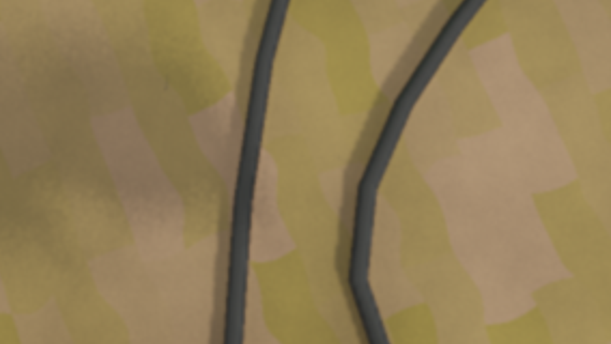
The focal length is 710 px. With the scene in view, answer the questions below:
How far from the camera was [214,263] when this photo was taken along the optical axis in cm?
18.8

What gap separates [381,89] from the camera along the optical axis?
20.6 cm

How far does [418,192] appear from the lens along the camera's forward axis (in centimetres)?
20.1

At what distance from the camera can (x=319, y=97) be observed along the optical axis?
20.2 cm

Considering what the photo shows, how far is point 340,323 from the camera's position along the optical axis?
0.627ft

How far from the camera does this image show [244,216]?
0.187m

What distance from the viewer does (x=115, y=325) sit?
181 mm
